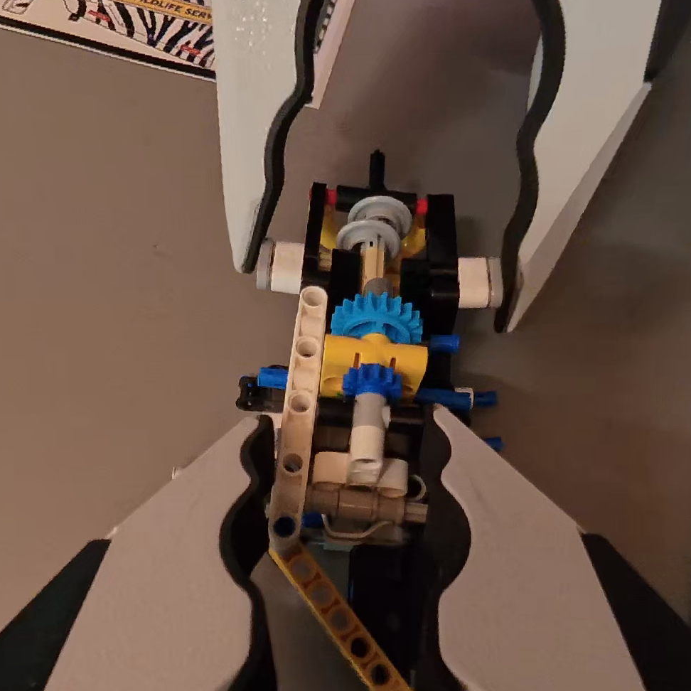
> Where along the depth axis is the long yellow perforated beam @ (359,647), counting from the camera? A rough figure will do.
Estimated at 0.13 metres.
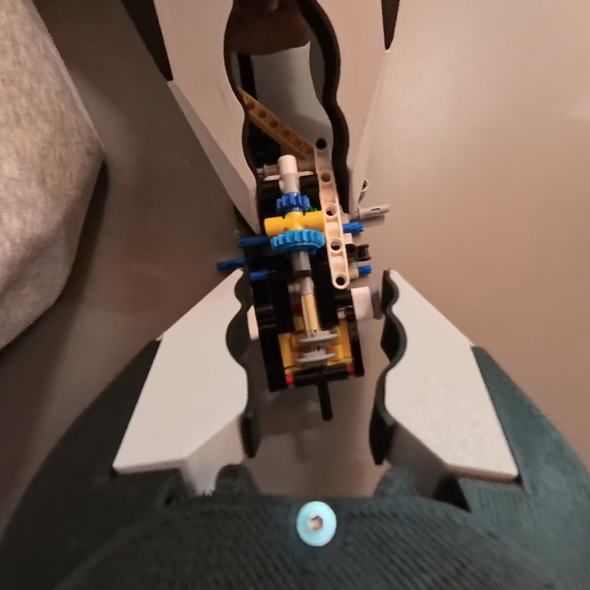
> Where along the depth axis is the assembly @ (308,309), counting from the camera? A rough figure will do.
Estimated at 0.14 metres.
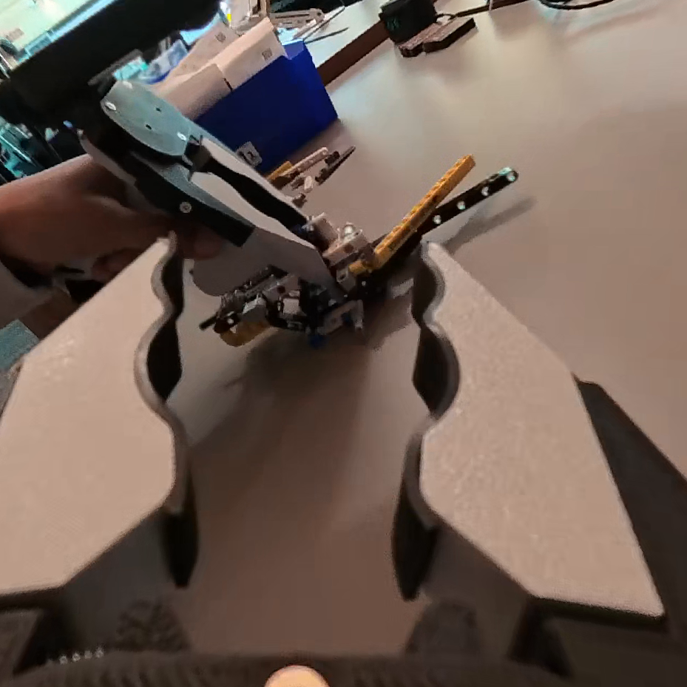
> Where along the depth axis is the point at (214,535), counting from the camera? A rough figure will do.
Estimated at 0.28 metres.
